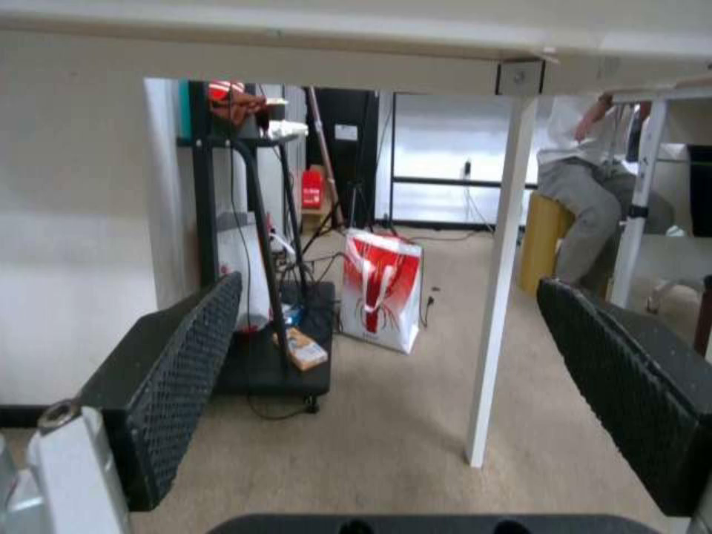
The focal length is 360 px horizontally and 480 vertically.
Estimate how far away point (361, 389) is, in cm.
114.0
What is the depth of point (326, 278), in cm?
181.9
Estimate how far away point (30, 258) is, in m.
0.837
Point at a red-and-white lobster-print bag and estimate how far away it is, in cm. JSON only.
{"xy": [382, 264], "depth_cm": 130.0}
